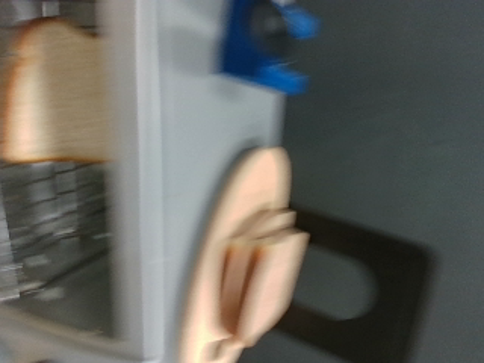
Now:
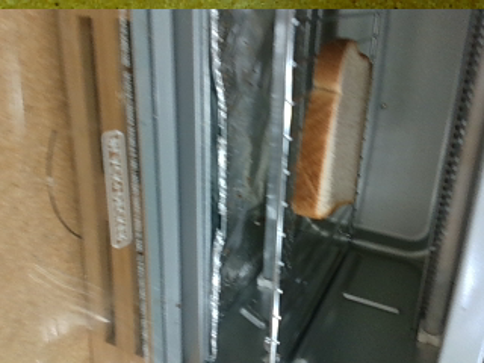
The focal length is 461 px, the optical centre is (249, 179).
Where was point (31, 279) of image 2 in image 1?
out of view
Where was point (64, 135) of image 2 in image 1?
out of view
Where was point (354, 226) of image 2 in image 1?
hidden
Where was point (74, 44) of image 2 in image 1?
out of view
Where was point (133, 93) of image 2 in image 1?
out of view
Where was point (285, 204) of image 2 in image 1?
out of view
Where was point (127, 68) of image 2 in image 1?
out of view
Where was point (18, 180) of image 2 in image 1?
out of view
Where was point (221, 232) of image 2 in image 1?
out of view
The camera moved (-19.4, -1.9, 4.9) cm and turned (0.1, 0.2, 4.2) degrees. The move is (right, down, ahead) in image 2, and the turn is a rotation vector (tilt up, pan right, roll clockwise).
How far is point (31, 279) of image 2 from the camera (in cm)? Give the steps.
In image 1: out of view, so can't triangulate
Estimated depth ≈ 27.1 cm
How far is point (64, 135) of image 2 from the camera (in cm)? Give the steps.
In image 1: out of view, so can't triangulate
Estimated depth ≈ 27.1 cm
